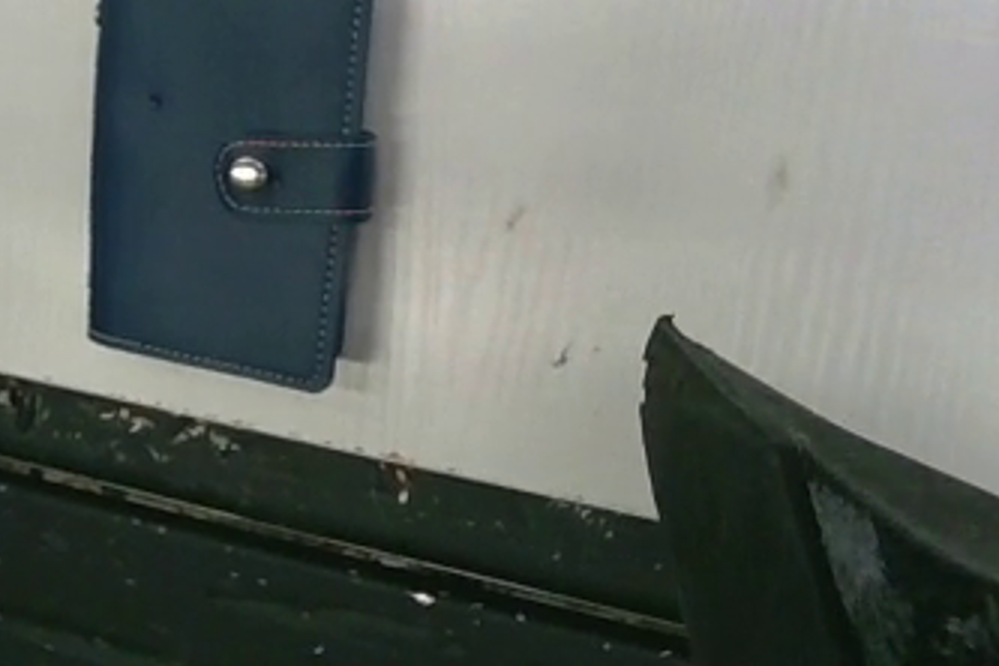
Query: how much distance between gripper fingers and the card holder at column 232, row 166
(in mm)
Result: about 152 mm
